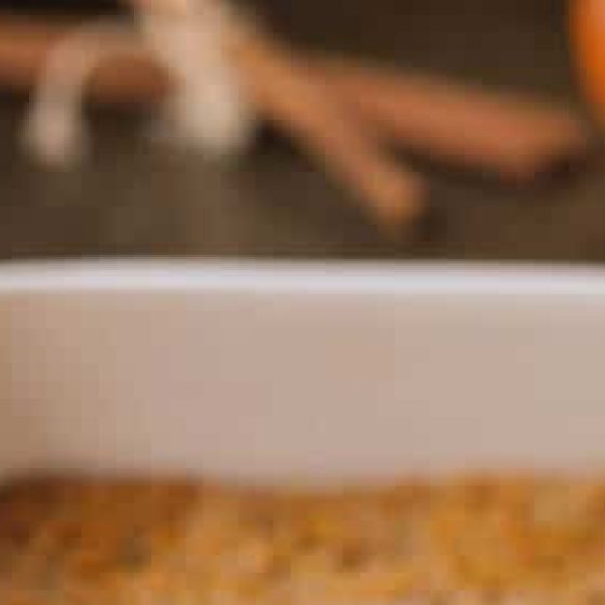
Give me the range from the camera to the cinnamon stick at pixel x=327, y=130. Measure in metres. Maybe 1.415 m.
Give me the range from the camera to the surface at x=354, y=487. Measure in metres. Maybe 1.089 m.
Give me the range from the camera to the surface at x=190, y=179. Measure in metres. Maybe 1.423 m.
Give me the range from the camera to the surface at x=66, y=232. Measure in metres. Maybe 1.394 m.
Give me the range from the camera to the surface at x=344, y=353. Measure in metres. Maybe 1.087 m.
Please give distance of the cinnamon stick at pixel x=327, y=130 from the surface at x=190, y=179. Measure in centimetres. Roughly 4.9 cm.
